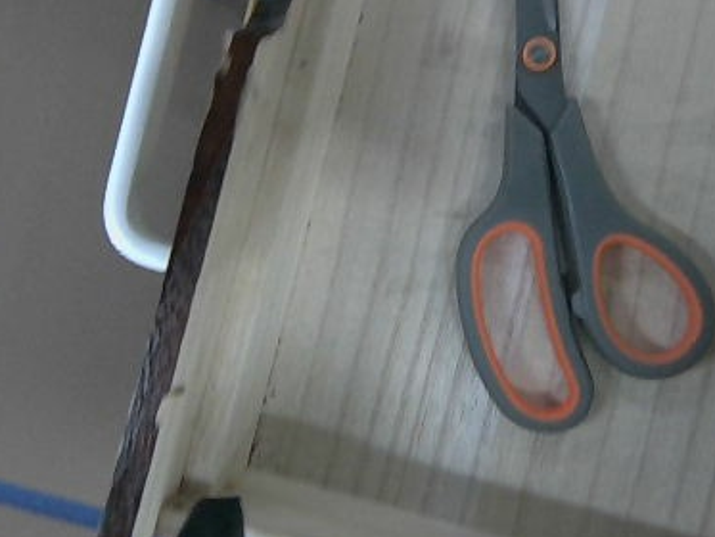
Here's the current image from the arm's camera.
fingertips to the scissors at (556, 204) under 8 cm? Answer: nope
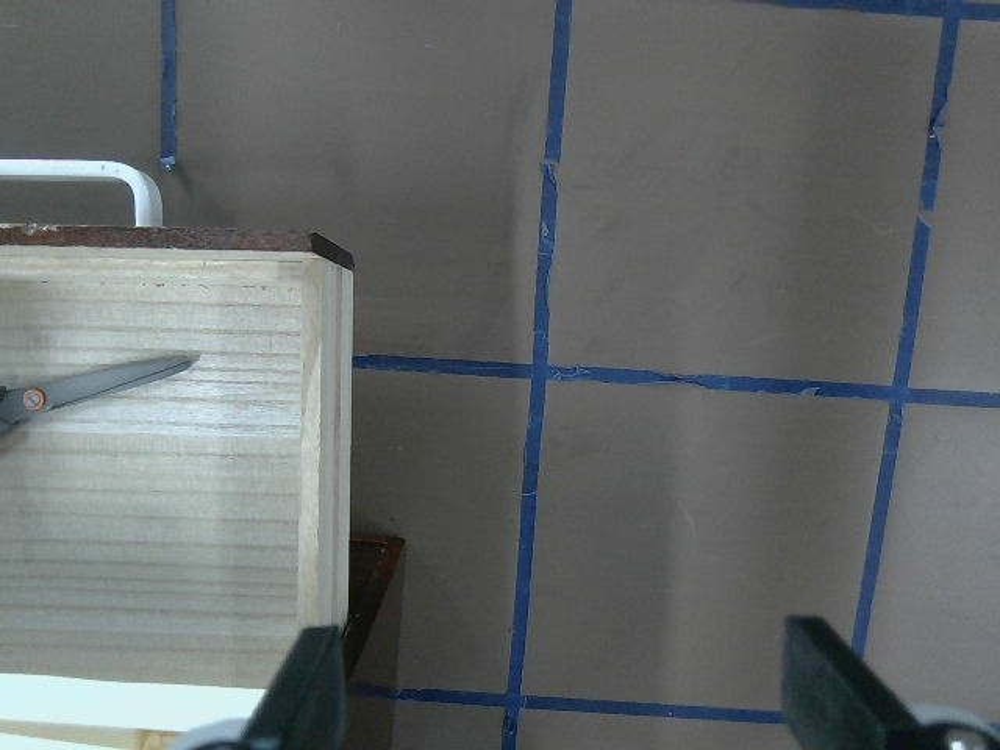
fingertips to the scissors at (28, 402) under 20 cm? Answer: nope
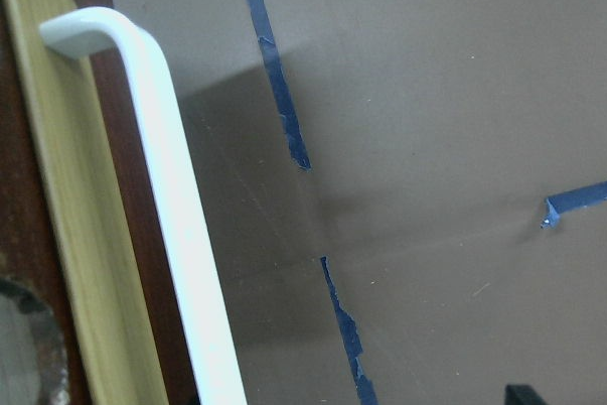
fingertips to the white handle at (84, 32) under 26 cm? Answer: yep
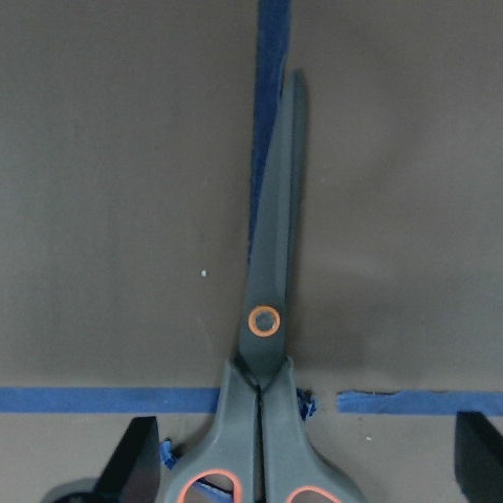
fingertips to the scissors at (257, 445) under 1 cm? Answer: nope
